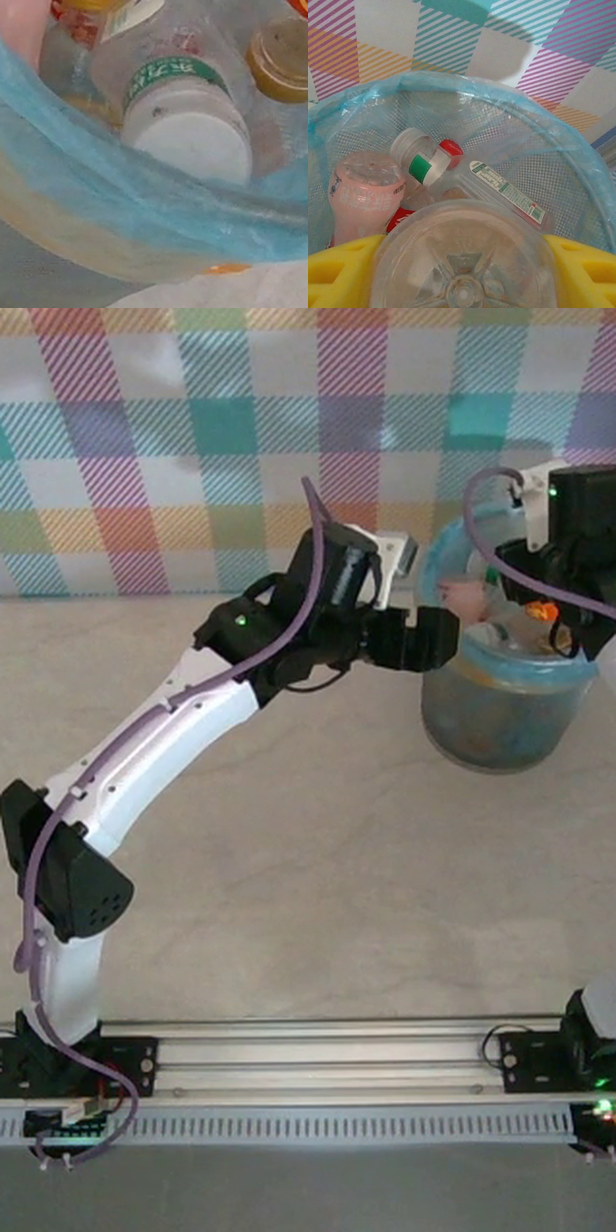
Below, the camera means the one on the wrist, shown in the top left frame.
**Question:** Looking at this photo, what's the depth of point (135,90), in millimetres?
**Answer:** I'd say 198 millimetres.

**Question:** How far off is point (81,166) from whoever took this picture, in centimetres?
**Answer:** It's about 14.2 centimetres away.

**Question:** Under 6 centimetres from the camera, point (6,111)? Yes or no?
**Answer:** no

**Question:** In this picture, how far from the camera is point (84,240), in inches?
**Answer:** Close to 6.5 inches.

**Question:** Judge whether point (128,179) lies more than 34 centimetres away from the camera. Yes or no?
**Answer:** no

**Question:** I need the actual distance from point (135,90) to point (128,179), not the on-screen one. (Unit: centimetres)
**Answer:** Somewhere around 6.0 centimetres.

